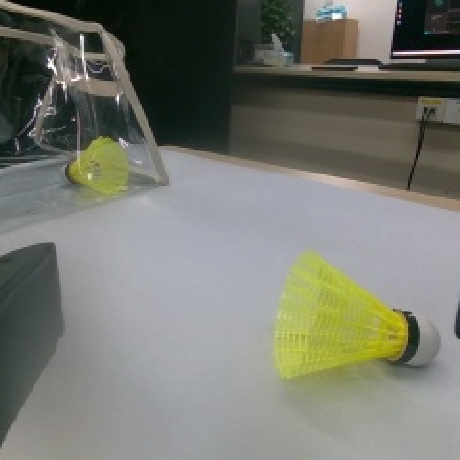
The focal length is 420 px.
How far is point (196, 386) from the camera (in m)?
0.209
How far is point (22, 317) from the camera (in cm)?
6.7
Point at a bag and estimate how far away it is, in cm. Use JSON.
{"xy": [23, 146], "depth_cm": 42.1}
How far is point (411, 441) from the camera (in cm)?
17.8
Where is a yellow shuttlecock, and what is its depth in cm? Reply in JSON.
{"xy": [96, 169], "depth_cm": 47.2}
